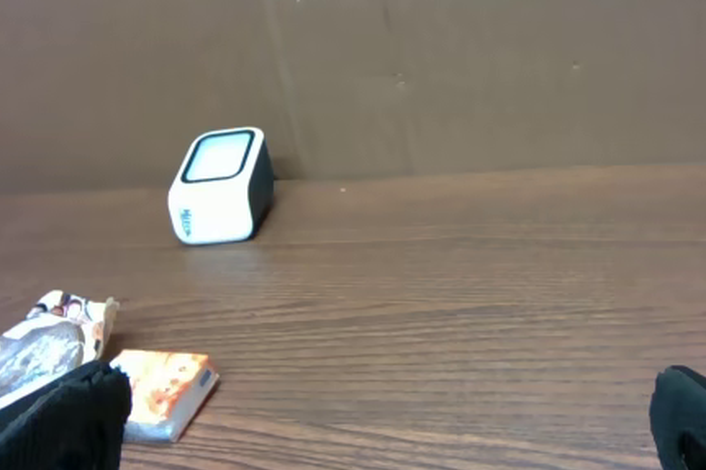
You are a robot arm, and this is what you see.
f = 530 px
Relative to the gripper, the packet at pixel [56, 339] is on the left.
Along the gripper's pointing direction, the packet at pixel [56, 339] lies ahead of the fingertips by 0.241 meters.
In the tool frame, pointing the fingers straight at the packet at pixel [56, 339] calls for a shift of 0.260 meters left and 0.192 meters down.
